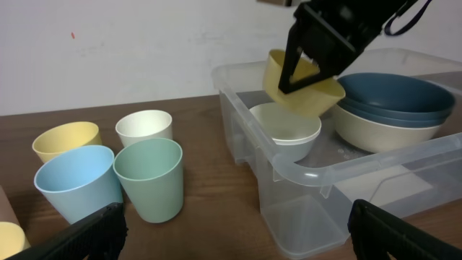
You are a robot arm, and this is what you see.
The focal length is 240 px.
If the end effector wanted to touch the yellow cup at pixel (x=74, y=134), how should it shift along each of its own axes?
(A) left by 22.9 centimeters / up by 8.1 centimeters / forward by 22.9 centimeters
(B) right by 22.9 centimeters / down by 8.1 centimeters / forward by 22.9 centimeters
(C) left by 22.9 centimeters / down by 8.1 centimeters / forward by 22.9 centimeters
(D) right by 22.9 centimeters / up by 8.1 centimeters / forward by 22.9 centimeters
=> C
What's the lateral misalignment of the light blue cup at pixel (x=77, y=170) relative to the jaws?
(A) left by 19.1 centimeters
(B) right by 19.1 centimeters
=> A
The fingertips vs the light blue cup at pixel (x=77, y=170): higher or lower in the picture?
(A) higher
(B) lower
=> B
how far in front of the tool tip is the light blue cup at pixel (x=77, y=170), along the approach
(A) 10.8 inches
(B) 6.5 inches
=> B
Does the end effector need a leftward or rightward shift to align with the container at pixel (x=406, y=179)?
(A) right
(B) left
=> A
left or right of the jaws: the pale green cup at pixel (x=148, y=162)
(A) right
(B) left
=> B
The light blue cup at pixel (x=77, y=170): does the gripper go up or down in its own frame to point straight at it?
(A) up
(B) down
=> B
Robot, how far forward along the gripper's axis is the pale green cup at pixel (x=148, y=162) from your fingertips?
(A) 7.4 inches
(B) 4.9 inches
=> A
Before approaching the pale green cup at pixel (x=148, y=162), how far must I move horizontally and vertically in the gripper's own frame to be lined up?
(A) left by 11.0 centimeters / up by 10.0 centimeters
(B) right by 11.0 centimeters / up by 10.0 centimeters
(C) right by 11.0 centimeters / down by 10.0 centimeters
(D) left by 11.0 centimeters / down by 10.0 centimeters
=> D
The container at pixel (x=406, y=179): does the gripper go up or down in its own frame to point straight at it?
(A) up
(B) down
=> B
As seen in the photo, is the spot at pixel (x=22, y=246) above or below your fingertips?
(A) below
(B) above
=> A
